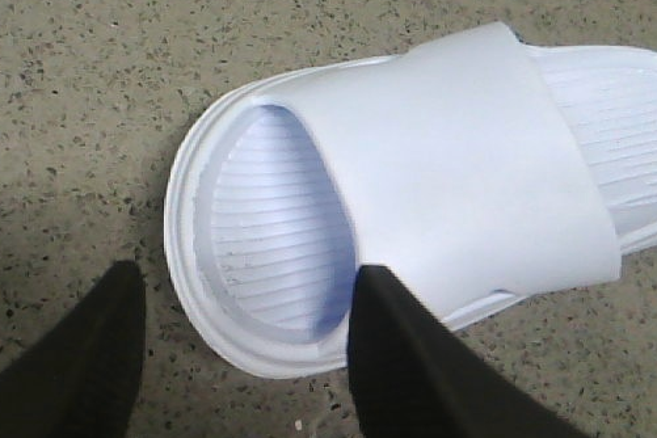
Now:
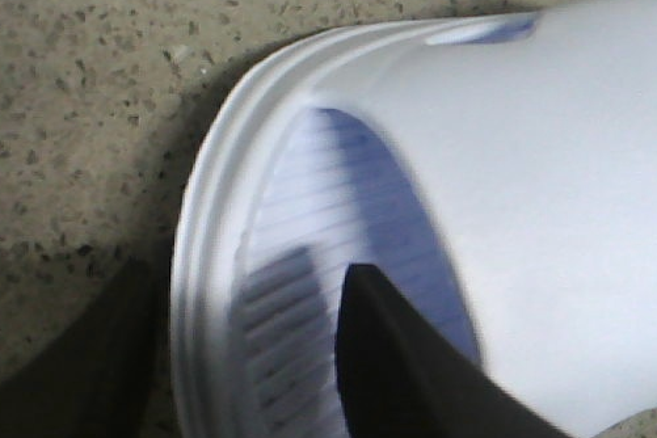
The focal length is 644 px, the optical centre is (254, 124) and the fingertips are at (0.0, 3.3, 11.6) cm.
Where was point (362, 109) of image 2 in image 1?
[286, 100]
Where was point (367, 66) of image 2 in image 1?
[294, 79]
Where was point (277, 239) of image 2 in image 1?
[236, 182]
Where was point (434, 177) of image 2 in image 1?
[325, 130]
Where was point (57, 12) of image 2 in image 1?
[113, 68]
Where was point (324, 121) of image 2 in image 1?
[269, 114]
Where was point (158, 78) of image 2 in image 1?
[174, 104]
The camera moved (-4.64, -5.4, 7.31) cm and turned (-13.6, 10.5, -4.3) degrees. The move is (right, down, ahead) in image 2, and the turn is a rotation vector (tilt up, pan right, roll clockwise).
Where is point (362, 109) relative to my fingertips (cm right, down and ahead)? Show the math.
In image 1: (286, 100)
Lens distortion: small
Without the rotation = (286, 100) rotated by (13.6, -10.5, 4.3) degrees = (174, -60)
Disparity in x = 174 - 362 = -188 px
Pixels from centre = 174 - 254 = -80 px
Depth = (focal length × move right - pixels from centre × move ahead) / disparity = (644 × (-4.64) - (-80) × 7.31) / (-188) = (-2988.16 - (-584.8)) / (-188) = -2403.36 / (-188) = 12.8 cm
Right of the camera = (x - centre x) × depth / focal length = (362 - 254) × 12.8 / 644 = 2.1 cm
Down from the camera = (y - centre y) × depth / focal length = (109 - 124) × 12.8 / 644 = -0.3 cm
From the fingertips = (right, down, depth) - fingertips = (2.1, -0.3, 12.8) - (0.0, 3.3, 11.6) = (2.1, -3.6, 1.2) cm
Between the fingers? no
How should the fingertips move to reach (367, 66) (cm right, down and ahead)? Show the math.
In image 1: (294, 79)
Lens distortion: small
Without the rotation = (294, 79) rotated by (13.6, -10.5, 4.3) degrees = (184, -82)
Disparity in x = 184 - 367 = -183 px
Pixels from centre = 184 - 254 = -70 px
Depth = (focal length × move right - pixels from centre × move ahead) / disparity = (644 × (-4.64) - (-70) × 7.31) / (-183) = (-2988.16 - (-511.7)) / (-183) = -2476.46 / (-183) = 13.5 cm
Right of the camera = (x - centre x) × depth / focal length = (367 - 254) × 13.5 / 644 = 2.4 cm
Down from the camera = (y - centre y) × depth / focal length = (66 - 124) × 13.5 / 644 = -1.2 cm
From the fingertips = (right, down, depth) - fingertips = (2.4, -1.2, 13.5) - (0.0, 3.3, 11.6) = (2.4, -4.5, 1.9) cm
Between the fingers? no
